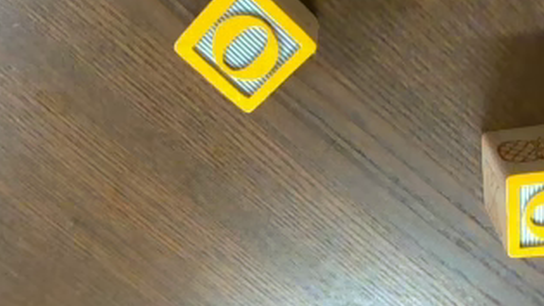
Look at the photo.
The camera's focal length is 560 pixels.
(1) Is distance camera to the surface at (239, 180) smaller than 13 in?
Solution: yes
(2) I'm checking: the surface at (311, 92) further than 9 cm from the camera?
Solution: yes
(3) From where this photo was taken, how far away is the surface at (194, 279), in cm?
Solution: 23.6 cm
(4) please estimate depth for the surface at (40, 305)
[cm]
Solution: 25.1 cm
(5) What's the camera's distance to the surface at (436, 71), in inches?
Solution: 7.4 in
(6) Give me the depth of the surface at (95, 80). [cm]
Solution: 20.0 cm
